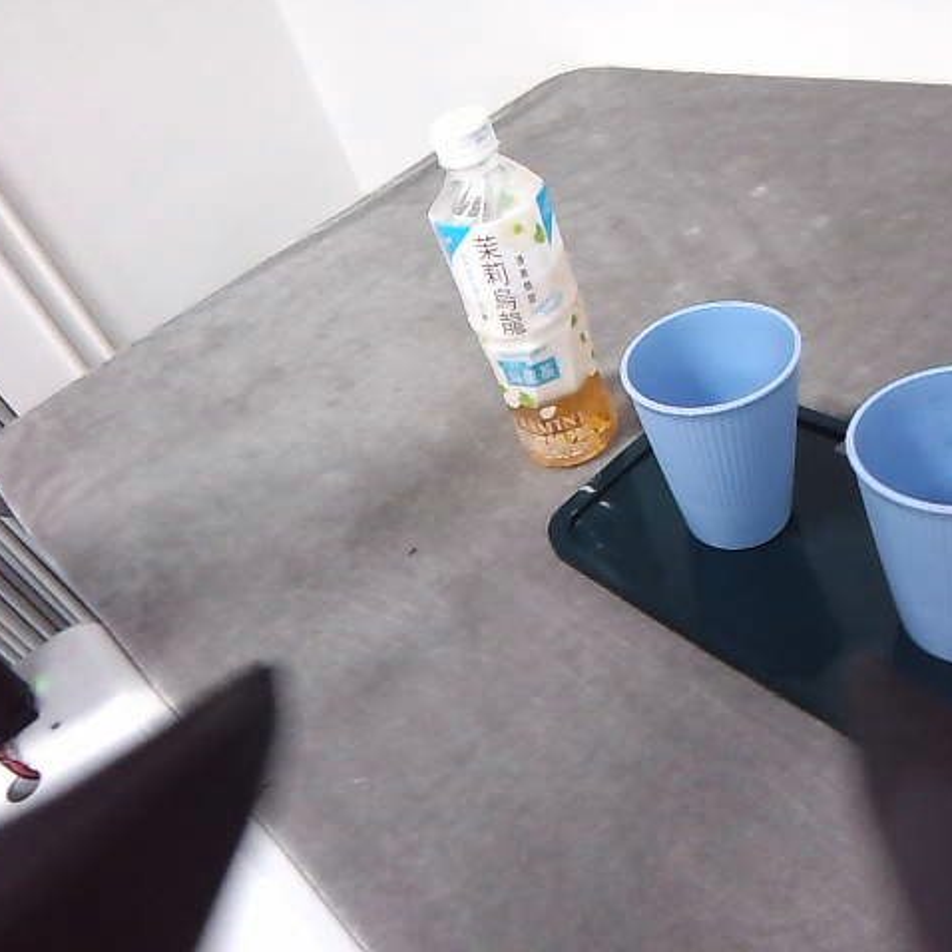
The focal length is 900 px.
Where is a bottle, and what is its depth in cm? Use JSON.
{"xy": [494, 224], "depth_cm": 43.0}
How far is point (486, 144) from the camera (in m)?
0.420
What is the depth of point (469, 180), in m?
0.426
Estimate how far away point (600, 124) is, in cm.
91.0
